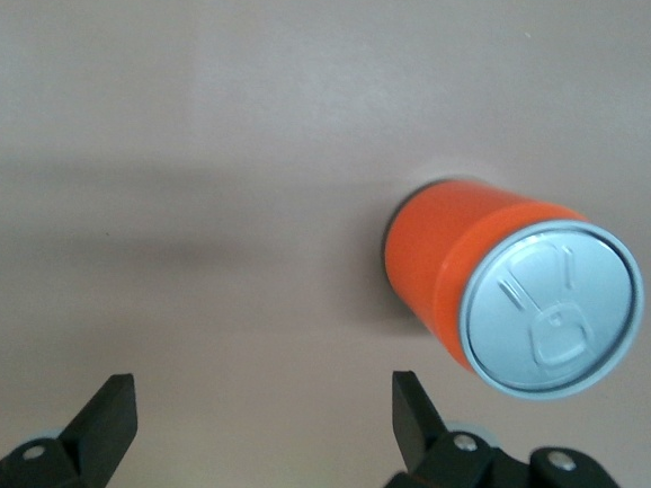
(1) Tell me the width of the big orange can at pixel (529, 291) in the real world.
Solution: 16.0 centimetres
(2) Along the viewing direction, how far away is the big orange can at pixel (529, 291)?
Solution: 36.4 centimetres
